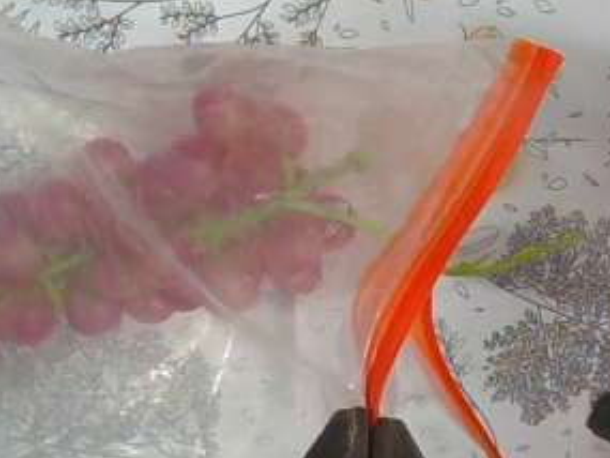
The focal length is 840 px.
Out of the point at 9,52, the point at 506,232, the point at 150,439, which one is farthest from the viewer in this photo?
the point at 506,232

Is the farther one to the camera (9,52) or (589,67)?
(589,67)

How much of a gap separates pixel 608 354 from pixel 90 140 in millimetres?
221

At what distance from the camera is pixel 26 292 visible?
290 millimetres

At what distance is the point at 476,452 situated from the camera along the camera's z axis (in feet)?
1.094

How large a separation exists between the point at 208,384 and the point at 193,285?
37 mm

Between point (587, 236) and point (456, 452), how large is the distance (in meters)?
0.103

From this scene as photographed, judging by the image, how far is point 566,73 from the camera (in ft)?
1.067

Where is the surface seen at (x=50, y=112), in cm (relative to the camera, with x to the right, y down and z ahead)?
(-8.2, -3.7, 28.7)

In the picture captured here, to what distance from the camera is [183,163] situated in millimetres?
296

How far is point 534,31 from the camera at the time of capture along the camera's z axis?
32.1 cm

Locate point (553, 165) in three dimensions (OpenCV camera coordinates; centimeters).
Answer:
(9.8, -2.5, 32.8)

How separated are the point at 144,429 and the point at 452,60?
0.572 ft

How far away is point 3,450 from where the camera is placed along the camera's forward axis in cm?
29.3

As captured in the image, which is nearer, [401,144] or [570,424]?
[401,144]

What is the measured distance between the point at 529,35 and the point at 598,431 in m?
0.154

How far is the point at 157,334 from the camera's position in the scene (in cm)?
30.1

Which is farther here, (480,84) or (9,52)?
(480,84)

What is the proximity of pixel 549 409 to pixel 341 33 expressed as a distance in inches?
6.78

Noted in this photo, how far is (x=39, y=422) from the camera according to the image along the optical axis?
295 mm

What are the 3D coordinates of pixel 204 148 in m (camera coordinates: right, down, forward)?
(-0.034, -0.027, 0.297)

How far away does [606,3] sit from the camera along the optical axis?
0.326 metres

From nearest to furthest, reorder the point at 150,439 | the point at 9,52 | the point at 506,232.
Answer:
the point at 9,52
the point at 150,439
the point at 506,232
